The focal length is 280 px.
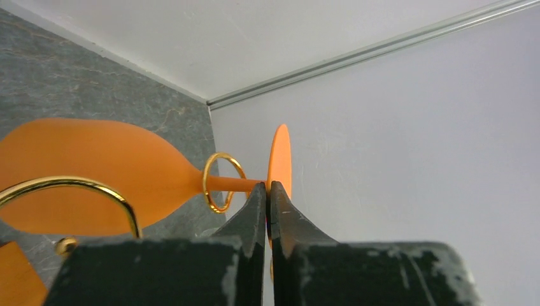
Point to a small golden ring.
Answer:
(206, 174)

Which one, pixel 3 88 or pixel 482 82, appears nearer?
pixel 3 88

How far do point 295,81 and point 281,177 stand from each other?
2.253 ft

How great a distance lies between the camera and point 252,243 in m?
0.072

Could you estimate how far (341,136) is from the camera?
2.496 ft

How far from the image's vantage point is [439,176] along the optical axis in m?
0.667

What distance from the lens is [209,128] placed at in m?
0.836

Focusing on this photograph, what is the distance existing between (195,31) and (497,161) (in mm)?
731

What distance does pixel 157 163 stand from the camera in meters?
0.157

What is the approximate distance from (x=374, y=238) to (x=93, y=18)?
2.506 ft

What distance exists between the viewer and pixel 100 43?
52.5 centimetres

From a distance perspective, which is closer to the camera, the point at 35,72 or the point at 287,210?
the point at 287,210

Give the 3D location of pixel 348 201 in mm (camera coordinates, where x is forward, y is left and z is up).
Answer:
(735, -198, -127)

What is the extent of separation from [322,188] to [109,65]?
0.577m

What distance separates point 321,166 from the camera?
2.527ft

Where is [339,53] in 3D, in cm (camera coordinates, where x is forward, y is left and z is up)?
(75.3, -17.9, 27.6)

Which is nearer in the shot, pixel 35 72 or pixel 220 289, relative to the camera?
pixel 220 289

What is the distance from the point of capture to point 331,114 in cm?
77.7

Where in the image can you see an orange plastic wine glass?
(95, 169)
